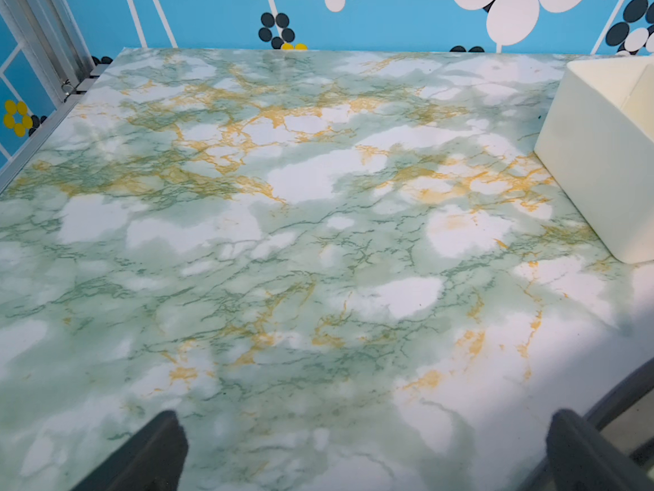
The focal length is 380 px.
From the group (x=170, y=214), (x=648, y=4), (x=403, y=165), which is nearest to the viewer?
(x=170, y=214)

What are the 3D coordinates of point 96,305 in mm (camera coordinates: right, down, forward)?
(-126, 30, 225)

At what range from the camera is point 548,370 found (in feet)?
0.626

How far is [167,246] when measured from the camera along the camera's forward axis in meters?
0.250

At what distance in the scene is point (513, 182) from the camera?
27.5 centimetres

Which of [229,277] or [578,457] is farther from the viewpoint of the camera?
[229,277]

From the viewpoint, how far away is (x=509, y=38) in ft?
1.332

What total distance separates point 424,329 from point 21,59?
17.64 inches

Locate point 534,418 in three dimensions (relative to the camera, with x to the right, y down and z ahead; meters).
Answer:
(0.099, 0.076, 0.178)

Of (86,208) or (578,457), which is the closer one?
(578,457)

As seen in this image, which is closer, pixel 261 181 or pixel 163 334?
pixel 163 334

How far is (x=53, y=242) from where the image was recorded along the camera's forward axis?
256 millimetres

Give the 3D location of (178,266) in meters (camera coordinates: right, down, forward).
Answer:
(-0.088, 0.011, 0.240)

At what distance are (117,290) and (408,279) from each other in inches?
6.67

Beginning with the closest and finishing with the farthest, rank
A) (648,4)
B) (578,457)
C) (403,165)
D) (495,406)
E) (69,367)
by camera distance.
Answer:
(578,457), (495,406), (69,367), (403,165), (648,4)

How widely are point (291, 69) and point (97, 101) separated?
18.3 cm

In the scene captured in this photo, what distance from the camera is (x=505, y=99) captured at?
1.144 ft

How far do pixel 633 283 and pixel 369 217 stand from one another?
167mm

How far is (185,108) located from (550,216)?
0.314 metres

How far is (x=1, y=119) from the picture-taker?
0.366m

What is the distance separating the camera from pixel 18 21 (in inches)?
14.94

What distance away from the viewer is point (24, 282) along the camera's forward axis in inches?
9.35

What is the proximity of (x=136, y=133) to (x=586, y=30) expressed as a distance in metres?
0.481
